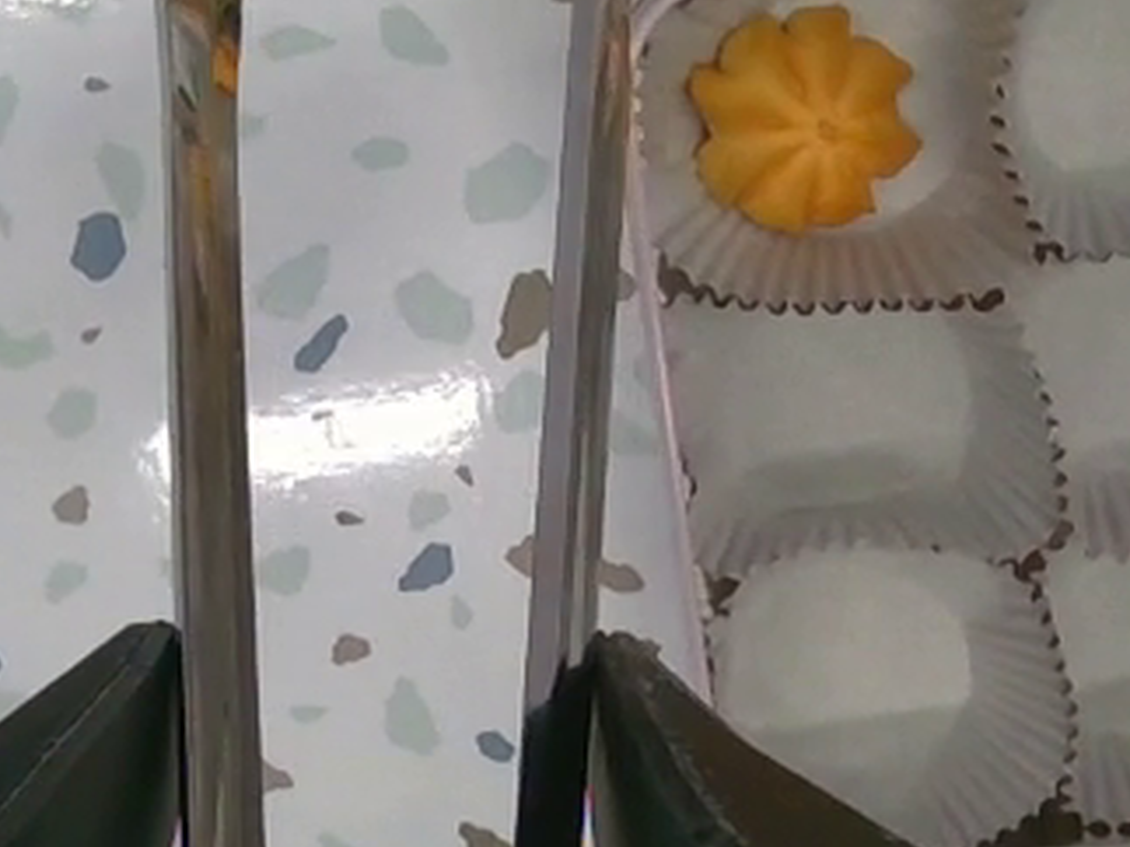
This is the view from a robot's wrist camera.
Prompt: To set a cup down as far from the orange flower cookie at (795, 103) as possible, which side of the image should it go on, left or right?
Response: left

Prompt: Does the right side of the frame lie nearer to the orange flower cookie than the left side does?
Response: yes

